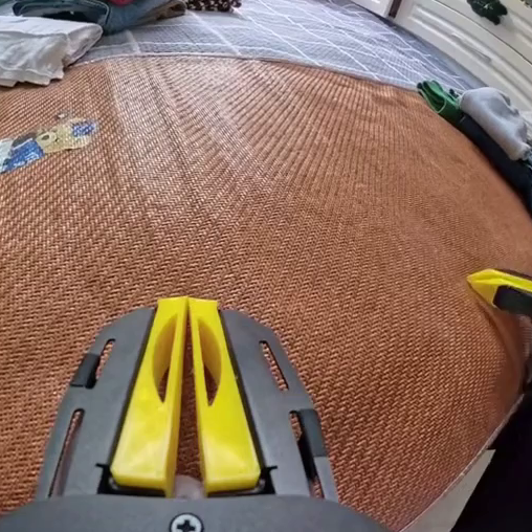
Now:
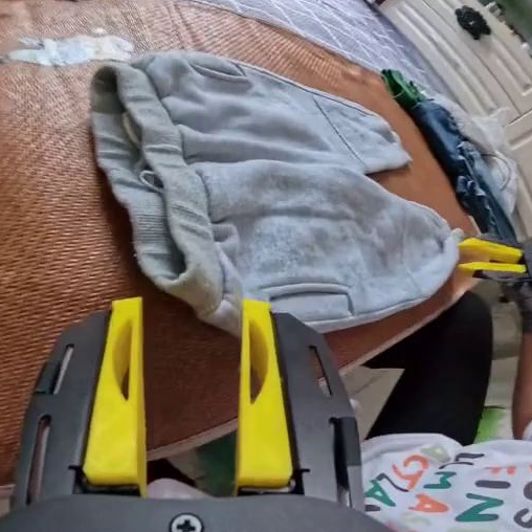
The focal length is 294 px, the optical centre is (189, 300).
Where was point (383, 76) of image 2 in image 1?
[420, 91]
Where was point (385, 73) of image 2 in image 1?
[422, 87]
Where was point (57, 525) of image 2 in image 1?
on the gripper
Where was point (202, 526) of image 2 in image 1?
on the gripper
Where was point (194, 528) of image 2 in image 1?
on the gripper
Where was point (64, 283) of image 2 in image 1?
out of view
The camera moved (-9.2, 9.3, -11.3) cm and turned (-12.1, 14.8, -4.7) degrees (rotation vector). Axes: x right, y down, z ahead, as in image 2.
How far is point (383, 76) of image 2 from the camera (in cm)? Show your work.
In image 1: (420, 91)
Lens distortion: too large to triangulate
Depth by eye ~ 75.4 cm
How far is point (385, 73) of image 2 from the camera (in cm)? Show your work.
In image 1: (422, 87)
Lens distortion: too large to triangulate
Depth by eye ~ 74.2 cm
